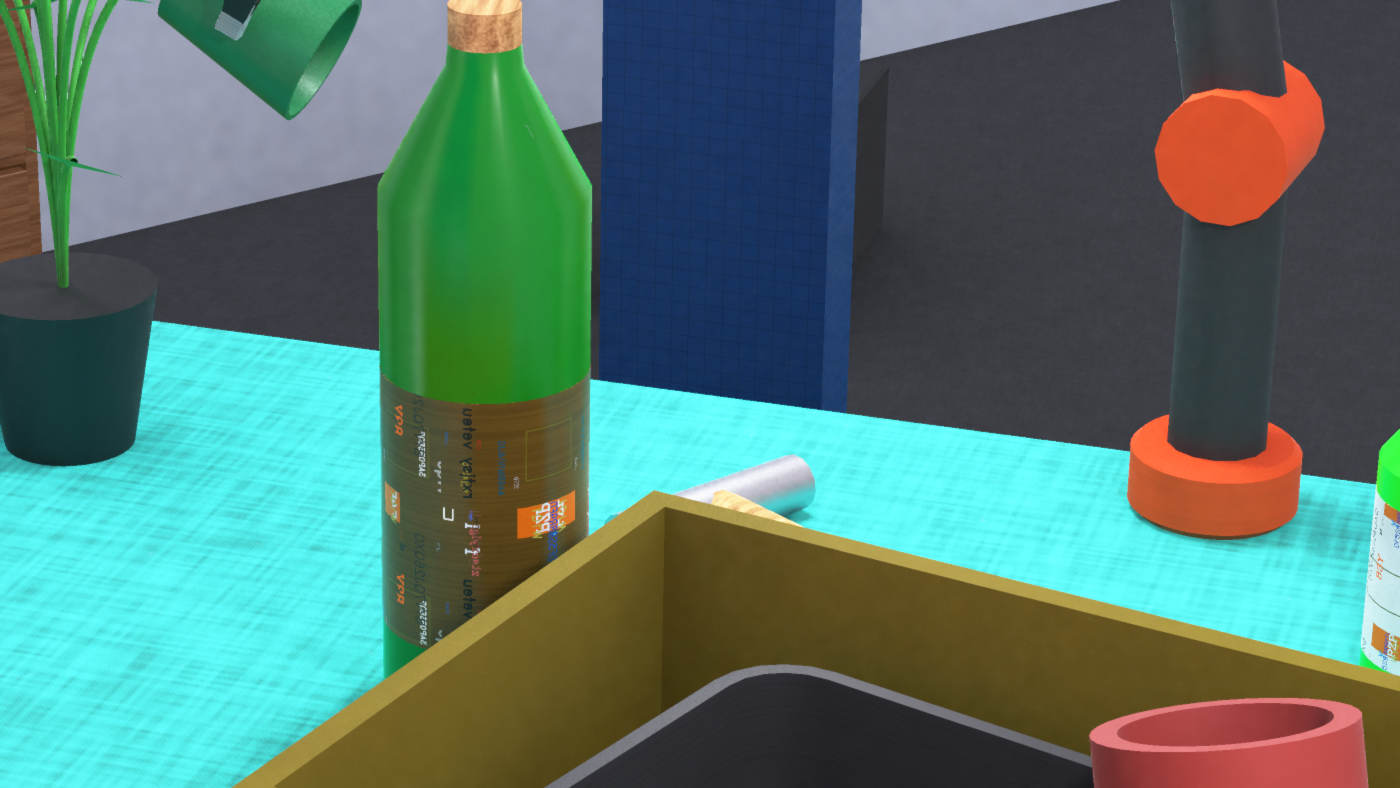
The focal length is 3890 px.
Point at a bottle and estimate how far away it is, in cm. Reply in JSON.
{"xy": [480, 339], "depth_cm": 157.1}
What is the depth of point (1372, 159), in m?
5.018
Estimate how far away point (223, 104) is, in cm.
470.8
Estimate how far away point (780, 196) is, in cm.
343.5
